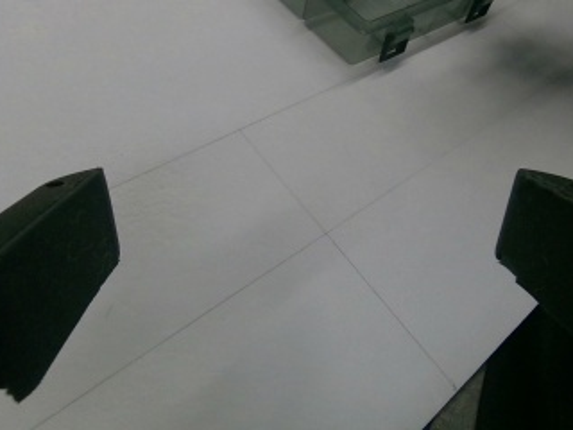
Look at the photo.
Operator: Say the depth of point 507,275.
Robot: The distance between the lens and point 507,275 is 9.5 in.
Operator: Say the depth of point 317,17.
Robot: The distance between the lens and point 317,17 is 12.2 in.
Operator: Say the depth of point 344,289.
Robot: The distance between the lens and point 344,289 is 8.6 in.
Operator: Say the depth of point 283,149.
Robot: The distance between the lens and point 283,149 is 10.2 in.
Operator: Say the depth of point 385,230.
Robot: The distance between the lens and point 385,230 is 9.5 in.
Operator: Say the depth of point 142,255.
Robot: The distance between the lens and point 142,255 is 8.1 in.
